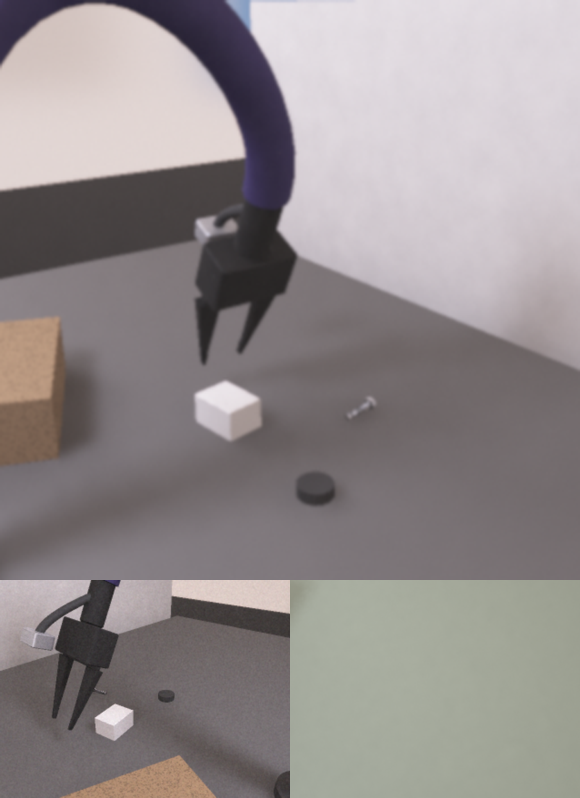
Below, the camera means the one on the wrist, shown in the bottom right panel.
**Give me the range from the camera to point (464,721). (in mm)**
The camera is 199 mm from point (464,721).

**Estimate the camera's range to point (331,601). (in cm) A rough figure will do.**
I'd estimate 24 cm.

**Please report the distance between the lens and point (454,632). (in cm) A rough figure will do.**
That's 23 cm.

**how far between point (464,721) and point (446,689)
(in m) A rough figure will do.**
Looks like 0.03 m.

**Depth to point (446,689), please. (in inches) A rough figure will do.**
I'd estimate 8 in.

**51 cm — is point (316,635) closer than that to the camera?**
yep

